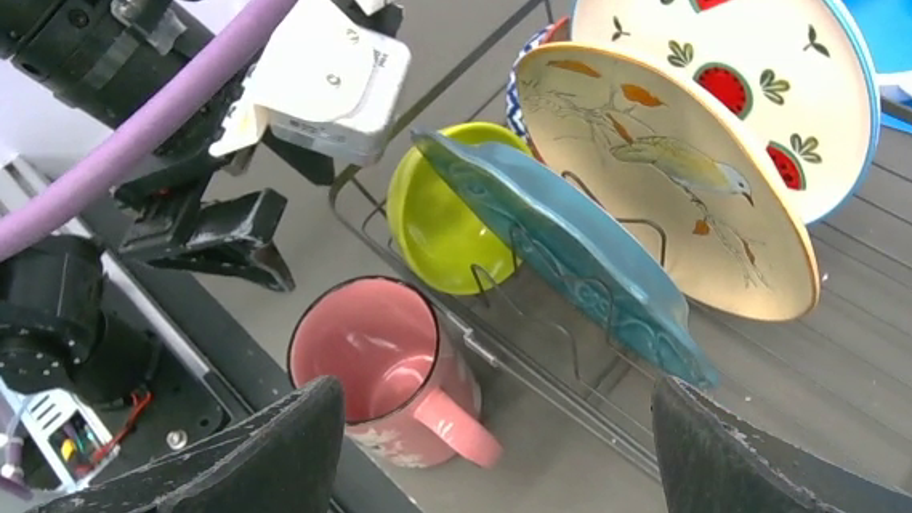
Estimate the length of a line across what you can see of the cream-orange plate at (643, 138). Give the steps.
Real span ~ 18.3 cm
Opposite edges: (542, 47), (814, 303)
Span in the image = sqrt((814 - 542)**2 + (303 - 47)**2) = 374 px
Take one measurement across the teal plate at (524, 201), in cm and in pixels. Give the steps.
Real span ~ 14.7 cm
Opposite edges: (453, 141), (707, 359)
Span in the image = sqrt((707 - 453)**2 + (359 - 141)**2) = 335 px
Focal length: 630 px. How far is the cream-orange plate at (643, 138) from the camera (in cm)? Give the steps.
Distance from the camera = focal length * real span / span in the image = 630 * 18.3 / 374 = 30.8 cm
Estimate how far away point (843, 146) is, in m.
0.34
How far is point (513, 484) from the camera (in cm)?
41.0
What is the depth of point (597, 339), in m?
0.44
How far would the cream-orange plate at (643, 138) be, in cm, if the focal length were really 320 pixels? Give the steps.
Distance from the camera = focal length * real span / span in the image = 320 * 18.3 / 374 = 15.7 cm
